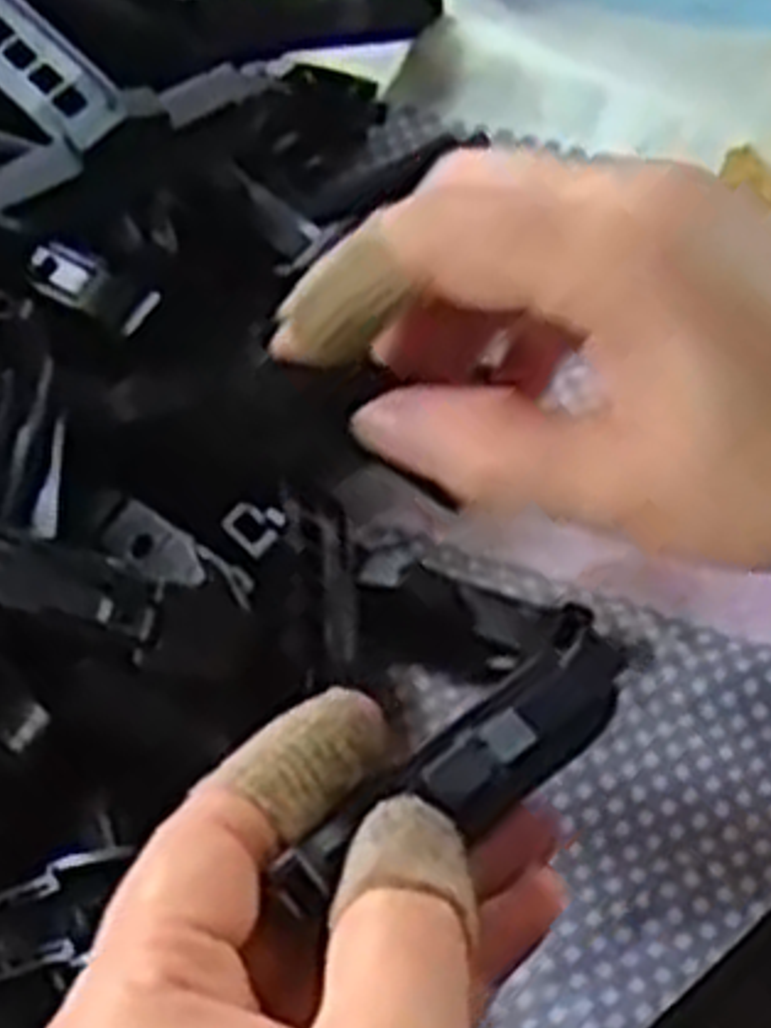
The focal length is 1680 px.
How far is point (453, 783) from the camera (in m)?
0.272
